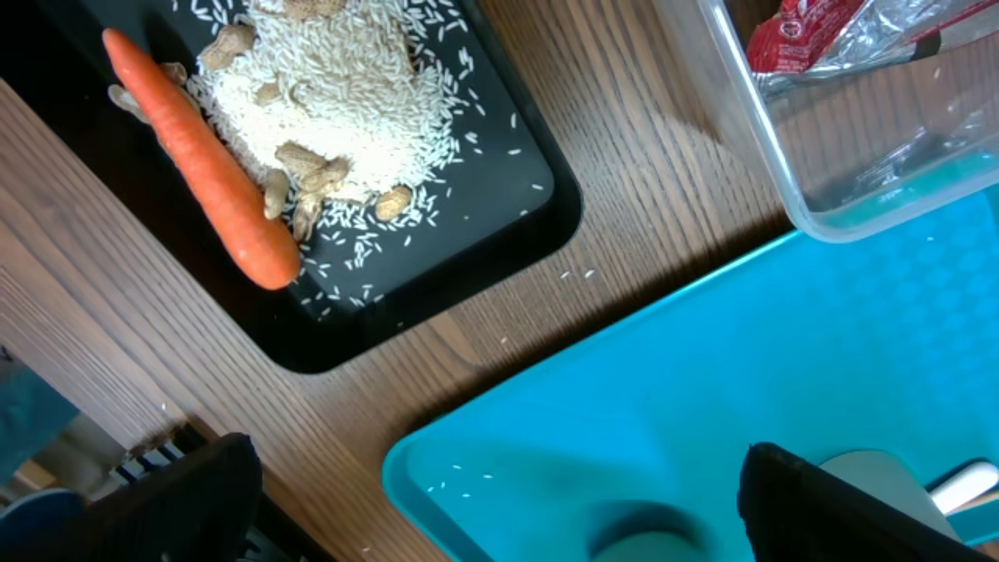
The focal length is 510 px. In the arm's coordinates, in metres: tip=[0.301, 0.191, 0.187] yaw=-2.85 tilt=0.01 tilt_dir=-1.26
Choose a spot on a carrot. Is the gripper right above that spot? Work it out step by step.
Carrot: at (205, 156)
Where the gripper would land: (501, 190)
Gap right in the image ~ -0.142 m
Gap up in the image ~ 0.022 m
Image right, in the arm's axes = (cos(yaw), sin(yaw)) = (cos(-2.85), sin(-2.85)) = (-0.958, -0.287)
Image up, in the arm's axes = (-sin(yaw), cos(yaw)) = (0.287, -0.958)
Move = gap right * image right + gap up * image up = -0.142 * (-0.958, -0.287) + 0.022 * (0.287, -0.958) = (0.142, 0.020) m
New position = tip + move = (0.301, 0.191) + (0.142, 0.020) = (0.443, 0.211) m
Length of the move = sqrt(0.142**2 + 0.020**2) = 0.143 m
Lined up (within 0.02 m)? 0.143 >= 0.02, so no
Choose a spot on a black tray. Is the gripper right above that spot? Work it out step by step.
Black tray: at (523, 194)
Where the gripper would land: (501, 190)
Gap right in the image ~ 0.012 m
Gap up in the image ~ -0.002 m
Image right, in the arm's axes = (cos(yaw), sin(yaw)) = (cos(-2.85), sin(-2.85)) = (-0.958, -0.287)
Image up, in the arm's axes = (-sin(yaw), cos(yaw)) = (0.287, -0.958)
Move = gap right * image right + gap up * image up = 0.012 * (-0.958, -0.287) + (-0.002) * (0.287, -0.958) = (-0.012, -0.002) m
New position = tip + move = (0.301, 0.191) + (-0.012, -0.002) = (0.289, 0.189) m
Length of the move = sqrt((-0.012)**2 + (-0.002)**2) = 0.012 m
Lined up (within 0.02 m)? 0.012 < 0.02, so yes
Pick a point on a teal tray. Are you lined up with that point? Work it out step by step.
Teal tray: at (625, 408)
Where the gripper would land: (501, 190)
Gap right in the image ~ 0.081 m
Gap up in the image ~ -0.143 m
Image right, in the arm's axes = (cos(yaw), sin(yaw)) = (cos(-2.85), sin(-2.85)) = (-0.958, -0.287)
Image up, in the arm's axes = (-sin(yaw), cos(yaw)) = (0.287, -0.958)
Move = gap right * image right + gap up * image up = 0.081 * (-0.958, -0.287) + (-0.143) * (0.287, -0.958) = (-0.119, 0.114) m
New position = tip + move = (0.301, 0.191) + (-0.119, 0.114) = (0.182, 0.305) m
Length of the move = sqrt((-0.119)**2 + 0.114**2) = 0.165 m
Lined up (within 0.02 m)? 0.165 >= 0.02, so no
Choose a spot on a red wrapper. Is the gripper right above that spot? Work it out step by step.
Red wrapper: at (804, 33)
Where the gripper would land: (501, 190)
Gap right in the image ~ 0.117 m
Gap up in the image ~ 0.076 m
Image right, in the arm's axes = (cos(yaw), sin(yaw)) = (cos(-2.85), sin(-2.85)) = (-0.958, -0.287)
Image up, in the arm's axes = (-sin(yaw), cos(yaw)) = (0.287, -0.958)
Move = gap right * image right + gap up * image up = 0.117 * (-0.958, -0.287) + 0.076 * (0.287, -0.958) = (-0.090, -0.106) m
New position = tip + move = (0.301, 0.191) + (-0.090, -0.106) = (0.211, 0.085) m
Length of the move = sqrt((-0.090)**2 + (-0.106)**2) = 0.139 m
Lined up (within 0.02 m)? 0.139 >= 0.02, so no
